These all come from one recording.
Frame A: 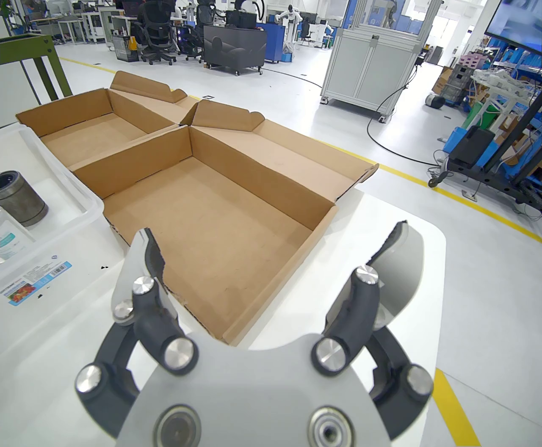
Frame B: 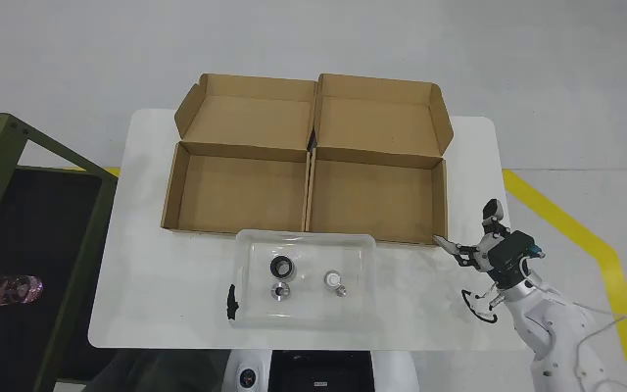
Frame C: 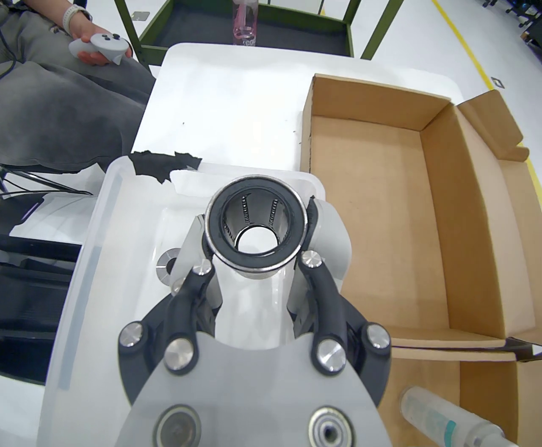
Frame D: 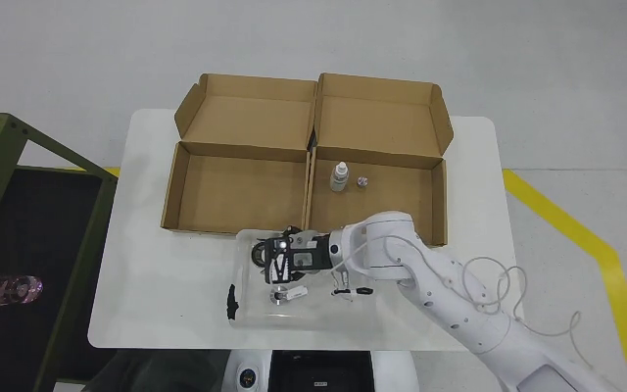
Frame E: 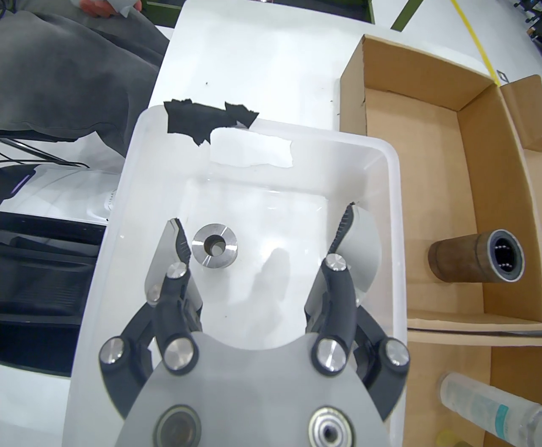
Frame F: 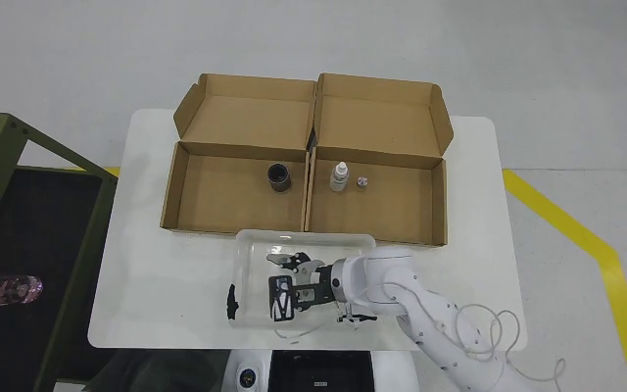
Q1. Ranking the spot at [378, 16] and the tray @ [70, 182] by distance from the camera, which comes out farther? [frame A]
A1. the spot at [378, 16]

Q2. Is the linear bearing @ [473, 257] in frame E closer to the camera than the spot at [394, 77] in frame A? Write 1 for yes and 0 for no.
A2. 1

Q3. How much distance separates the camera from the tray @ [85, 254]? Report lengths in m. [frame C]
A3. 0.15 metres

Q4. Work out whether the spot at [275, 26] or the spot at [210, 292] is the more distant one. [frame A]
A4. the spot at [275, 26]

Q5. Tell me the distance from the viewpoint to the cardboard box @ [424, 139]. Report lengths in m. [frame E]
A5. 0.28 metres

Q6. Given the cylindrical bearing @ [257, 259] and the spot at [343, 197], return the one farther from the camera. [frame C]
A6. the spot at [343, 197]

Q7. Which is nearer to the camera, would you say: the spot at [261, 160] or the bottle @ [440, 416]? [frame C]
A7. the bottle @ [440, 416]

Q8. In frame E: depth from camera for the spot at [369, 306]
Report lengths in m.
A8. 0.15 metres

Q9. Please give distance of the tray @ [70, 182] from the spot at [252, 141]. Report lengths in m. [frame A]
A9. 0.33 metres

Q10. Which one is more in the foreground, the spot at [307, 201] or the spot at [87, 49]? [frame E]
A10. the spot at [307, 201]

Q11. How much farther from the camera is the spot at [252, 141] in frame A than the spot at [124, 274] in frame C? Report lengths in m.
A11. 0.22 metres

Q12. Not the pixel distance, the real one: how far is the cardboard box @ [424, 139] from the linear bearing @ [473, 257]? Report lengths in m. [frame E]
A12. 0.18 metres

